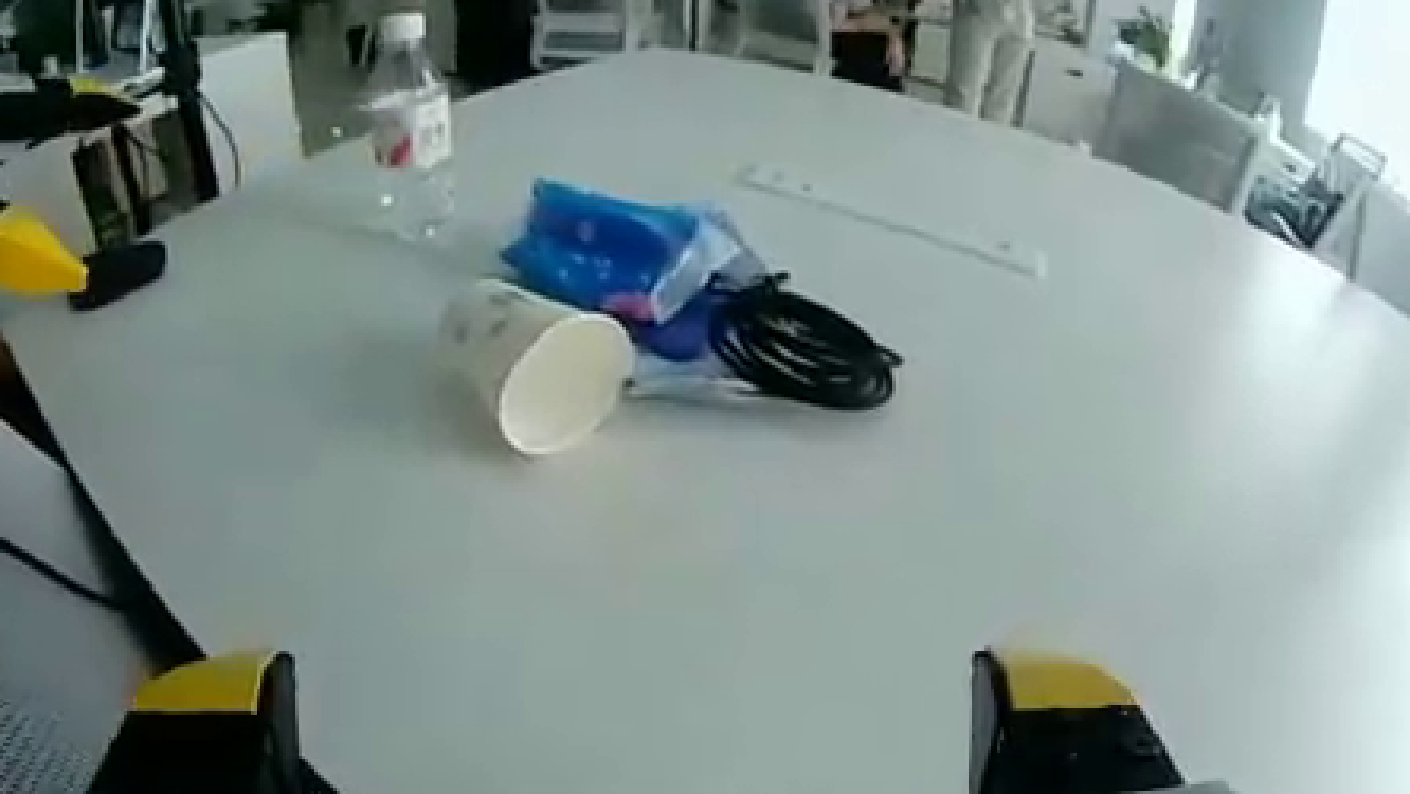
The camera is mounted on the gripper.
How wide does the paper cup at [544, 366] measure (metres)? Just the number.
0.065

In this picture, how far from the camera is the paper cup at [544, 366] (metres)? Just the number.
0.302

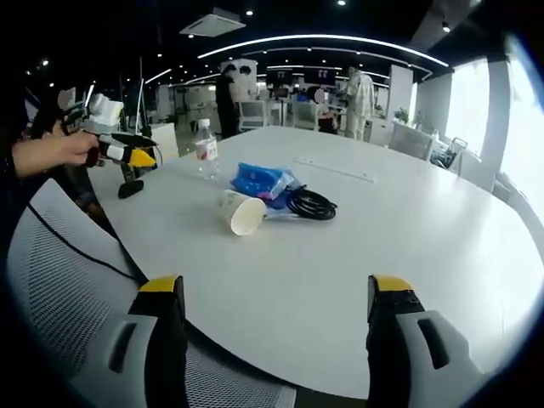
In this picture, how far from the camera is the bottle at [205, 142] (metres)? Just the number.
0.447

